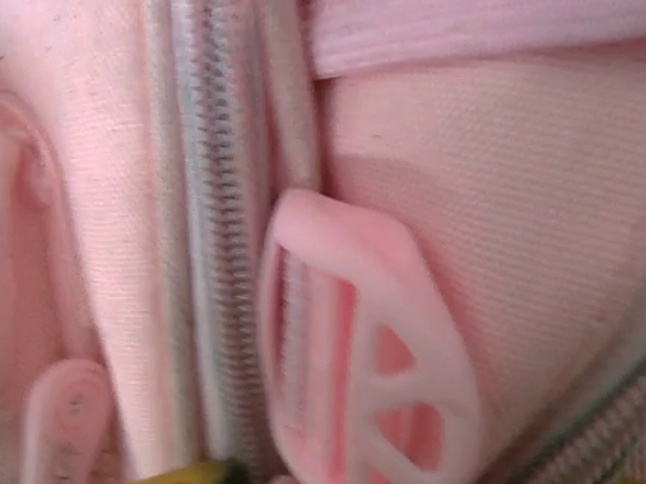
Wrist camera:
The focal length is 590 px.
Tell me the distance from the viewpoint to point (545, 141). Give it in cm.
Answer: 5.9 centimetres
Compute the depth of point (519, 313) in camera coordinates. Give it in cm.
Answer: 6.1 centimetres
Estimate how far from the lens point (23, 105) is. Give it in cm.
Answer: 11.2 centimetres
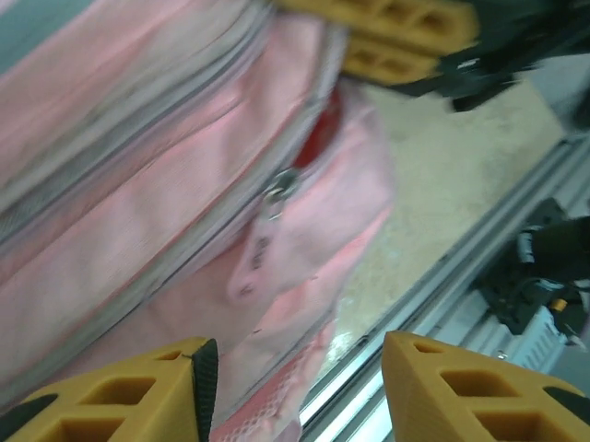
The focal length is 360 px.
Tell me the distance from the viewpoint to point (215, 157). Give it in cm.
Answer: 11.6 centimetres
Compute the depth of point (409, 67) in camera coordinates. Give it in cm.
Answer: 11.6 centimetres
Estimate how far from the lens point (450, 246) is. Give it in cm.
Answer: 36.3 centimetres
